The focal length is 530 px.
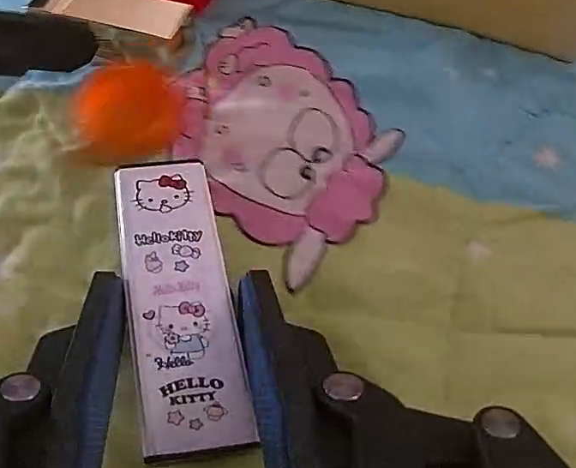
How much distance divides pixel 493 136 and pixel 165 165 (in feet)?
0.347

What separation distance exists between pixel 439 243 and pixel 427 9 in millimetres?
92

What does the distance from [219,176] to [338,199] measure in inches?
1.38

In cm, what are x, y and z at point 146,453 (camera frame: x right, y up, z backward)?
(-2.8, -4.7, -10.2)

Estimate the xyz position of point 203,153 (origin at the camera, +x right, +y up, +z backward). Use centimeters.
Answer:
(-2.5, 2.4, -15.5)

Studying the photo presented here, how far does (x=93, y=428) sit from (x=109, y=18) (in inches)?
5.20

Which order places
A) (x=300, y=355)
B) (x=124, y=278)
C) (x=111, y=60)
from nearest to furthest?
(x=300, y=355), (x=124, y=278), (x=111, y=60)

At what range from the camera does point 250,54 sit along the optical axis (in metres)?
0.171

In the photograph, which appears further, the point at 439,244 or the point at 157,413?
the point at 439,244

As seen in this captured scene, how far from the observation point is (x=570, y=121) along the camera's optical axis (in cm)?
17.0

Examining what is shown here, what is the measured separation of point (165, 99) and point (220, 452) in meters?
0.098

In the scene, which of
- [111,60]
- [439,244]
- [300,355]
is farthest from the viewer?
[111,60]

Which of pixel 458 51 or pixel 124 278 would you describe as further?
pixel 458 51

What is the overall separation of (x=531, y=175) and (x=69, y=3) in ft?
0.550

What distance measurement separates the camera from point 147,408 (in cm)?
10.7

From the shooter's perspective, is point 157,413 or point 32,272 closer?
point 157,413

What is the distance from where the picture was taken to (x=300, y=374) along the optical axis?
0.295 ft

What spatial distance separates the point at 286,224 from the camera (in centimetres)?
14.6

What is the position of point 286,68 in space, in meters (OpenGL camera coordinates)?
(0.000, 0.055, -0.169)

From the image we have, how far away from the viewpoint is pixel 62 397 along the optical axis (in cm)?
7.7

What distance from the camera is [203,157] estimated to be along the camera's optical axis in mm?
154

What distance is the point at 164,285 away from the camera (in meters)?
0.119

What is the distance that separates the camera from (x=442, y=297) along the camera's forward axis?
0.458 ft
